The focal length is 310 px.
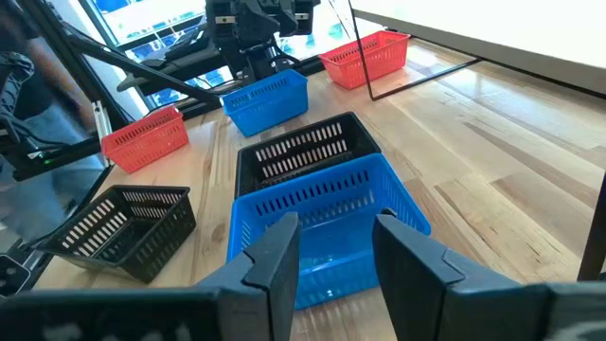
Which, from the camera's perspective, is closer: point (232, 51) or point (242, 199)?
point (242, 199)

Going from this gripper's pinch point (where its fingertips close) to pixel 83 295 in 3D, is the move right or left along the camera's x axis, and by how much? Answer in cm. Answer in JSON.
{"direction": "left", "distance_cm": 3.6}

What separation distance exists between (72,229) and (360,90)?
0.481 m

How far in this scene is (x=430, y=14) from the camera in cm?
31.2

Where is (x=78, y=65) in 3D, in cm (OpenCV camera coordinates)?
(-47.1, -21.6, 61.8)

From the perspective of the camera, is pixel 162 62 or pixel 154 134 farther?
pixel 162 62

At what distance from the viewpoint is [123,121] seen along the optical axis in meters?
0.701

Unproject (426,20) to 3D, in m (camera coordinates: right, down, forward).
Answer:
(0.115, -0.147, 0.295)

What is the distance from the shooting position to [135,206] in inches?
16.18

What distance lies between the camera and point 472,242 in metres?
0.256

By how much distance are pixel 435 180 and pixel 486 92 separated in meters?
0.203

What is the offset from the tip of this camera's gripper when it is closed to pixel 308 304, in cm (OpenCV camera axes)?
(-1.1, 8.8, 13.7)

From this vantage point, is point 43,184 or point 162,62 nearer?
point 43,184

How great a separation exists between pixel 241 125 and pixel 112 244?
0.861 feet

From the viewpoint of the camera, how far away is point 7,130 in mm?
680

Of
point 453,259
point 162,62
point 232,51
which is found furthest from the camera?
point 162,62

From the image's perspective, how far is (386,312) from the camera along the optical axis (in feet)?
0.756

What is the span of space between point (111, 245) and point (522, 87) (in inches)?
23.09

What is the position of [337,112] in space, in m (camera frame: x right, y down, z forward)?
(0.050, -0.101, 0.521)

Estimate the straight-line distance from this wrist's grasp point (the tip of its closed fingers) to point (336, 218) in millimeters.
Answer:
215

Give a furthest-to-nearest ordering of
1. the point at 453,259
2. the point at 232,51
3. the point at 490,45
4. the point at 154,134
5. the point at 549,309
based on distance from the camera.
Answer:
the point at 232,51, the point at 154,134, the point at 490,45, the point at 453,259, the point at 549,309

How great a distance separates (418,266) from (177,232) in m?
0.335

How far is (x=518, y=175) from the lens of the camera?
29.8cm

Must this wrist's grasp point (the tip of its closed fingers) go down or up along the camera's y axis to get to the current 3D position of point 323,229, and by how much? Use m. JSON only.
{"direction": "down", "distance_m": 0.041}

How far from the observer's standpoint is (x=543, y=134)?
1.100 feet

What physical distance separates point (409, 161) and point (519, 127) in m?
0.133

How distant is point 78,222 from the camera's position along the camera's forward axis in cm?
36.5
